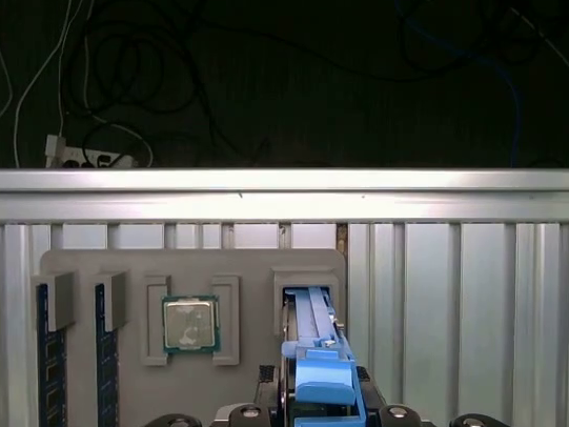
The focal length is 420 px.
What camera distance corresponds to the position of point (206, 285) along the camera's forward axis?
0.281m

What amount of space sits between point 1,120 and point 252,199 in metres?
1.152

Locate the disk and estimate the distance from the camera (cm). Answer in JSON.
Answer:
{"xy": [320, 381], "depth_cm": 12.4}

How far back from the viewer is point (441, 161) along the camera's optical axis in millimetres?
1135

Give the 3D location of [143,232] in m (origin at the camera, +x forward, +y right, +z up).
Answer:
(0.292, -0.098, -0.014)

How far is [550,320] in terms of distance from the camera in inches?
11.54

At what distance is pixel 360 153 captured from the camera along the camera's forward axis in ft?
3.711

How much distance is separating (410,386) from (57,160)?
109.2 centimetres

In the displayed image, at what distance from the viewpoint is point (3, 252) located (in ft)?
0.961

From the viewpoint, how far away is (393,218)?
293mm

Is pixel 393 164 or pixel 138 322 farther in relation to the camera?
pixel 393 164

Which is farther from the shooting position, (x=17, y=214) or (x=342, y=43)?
(x=342, y=43)

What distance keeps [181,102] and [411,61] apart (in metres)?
0.634

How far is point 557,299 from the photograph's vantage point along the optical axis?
0.293m

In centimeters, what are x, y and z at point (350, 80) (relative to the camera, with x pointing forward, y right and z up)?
(113.0, 18.0, 36.0)

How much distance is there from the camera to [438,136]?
1.134m

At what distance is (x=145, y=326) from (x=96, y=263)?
5.5 centimetres
